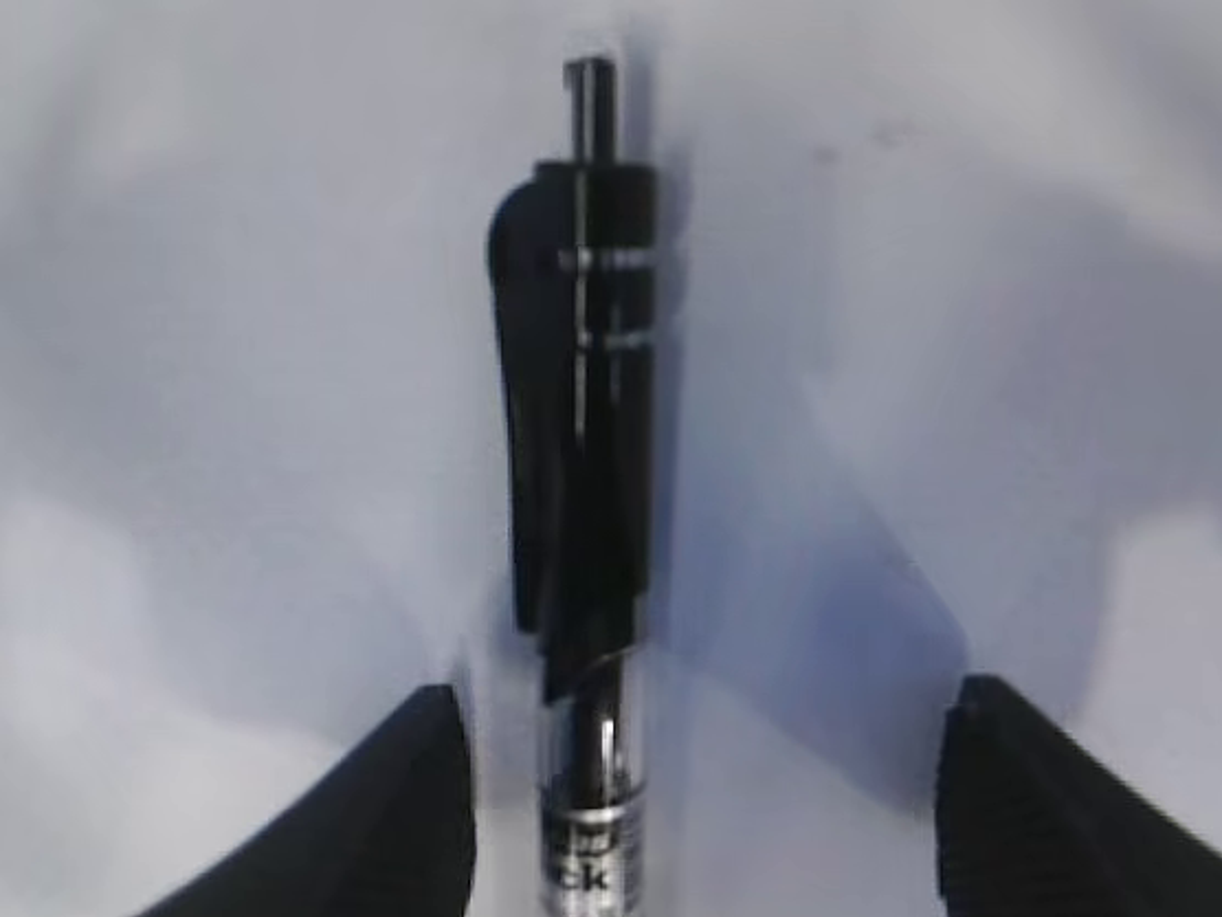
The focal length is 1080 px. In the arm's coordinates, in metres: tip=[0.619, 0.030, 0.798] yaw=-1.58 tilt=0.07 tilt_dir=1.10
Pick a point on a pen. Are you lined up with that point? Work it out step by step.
Pen: at (590, 594)
Spot straight below the gripper: (697, 705)
Offset right in the picture ≈ -0.010 m
Offset up in the picture ≈ 0.018 m
Picture right, in the arm's axes = (cos(yaw), sin(yaw)) = (cos(-1.58), sin(-1.58)) = (-0.009, -1.000)
Picture up, in the arm's axes = (-sin(yaw), cos(yaw)) = (1.000, -0.009)
Move = offset right × picture right + offset up × picture up = -0.010 × (-0.009, -1.000) + 0.018 × (1.000, -0.009) = (0.018, 0.010) m
Goal = tip + move = (0.619, 0.030) + (0.018, 0.010) = (0.637, 0.040) m
Length of the move = √(0.018² + 0.010²) = 0.021 m
Lined up (within 0.02 m)? 0.021 ≥ 0.02, so no
